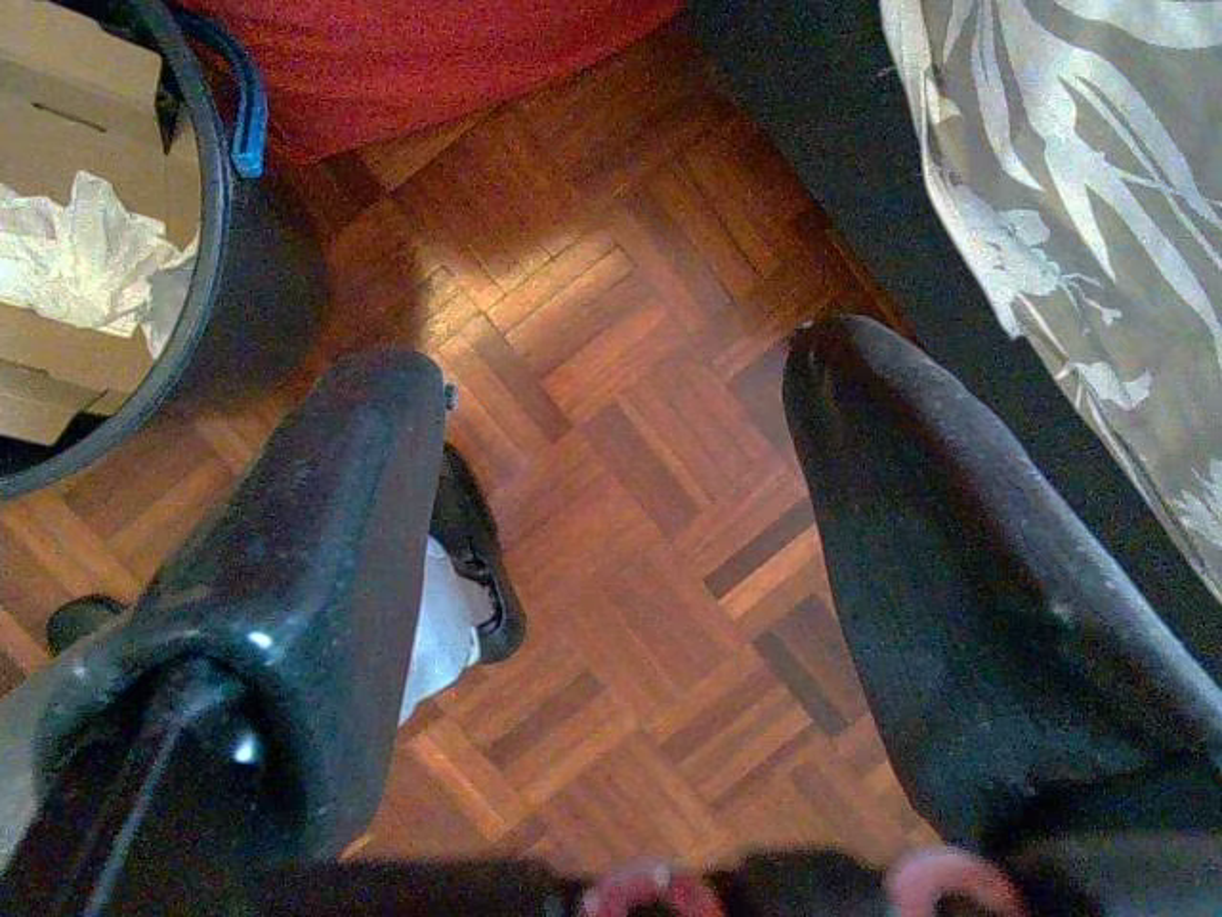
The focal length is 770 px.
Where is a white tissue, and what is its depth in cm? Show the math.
Position in the image: (83, 262)
Edges: (63, 321), (112, 186)
Size in pixels = sqrt((112 - 63)**2 + (321 - 186)**2) = 144 px
Real size ~ 8.9 cm
Distance = focal length * real size / size in pixels = 770 * 8.9 / 144 = 47.6 cm
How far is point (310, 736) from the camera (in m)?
0.059
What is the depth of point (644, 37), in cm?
61.3
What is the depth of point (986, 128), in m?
0.375
